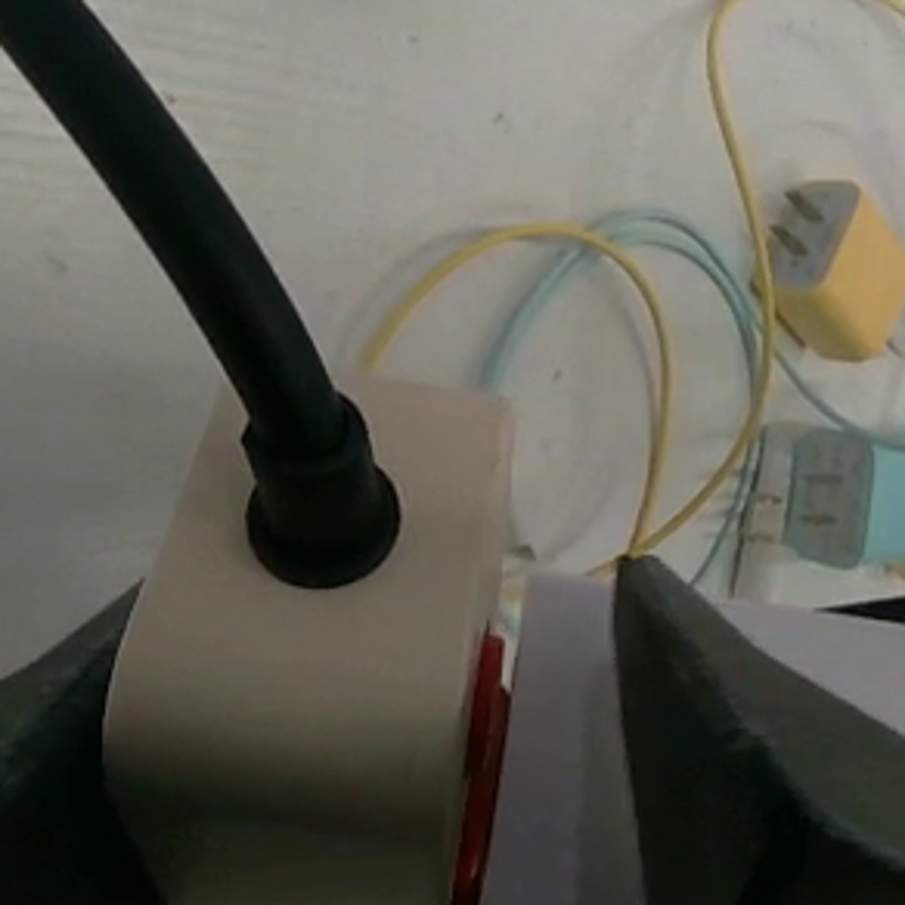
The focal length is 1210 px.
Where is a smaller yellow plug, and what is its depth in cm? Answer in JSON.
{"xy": [844, 274], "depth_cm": 36.5}
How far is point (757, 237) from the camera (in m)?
0.353
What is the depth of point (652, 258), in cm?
34.6
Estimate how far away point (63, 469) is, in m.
0.237
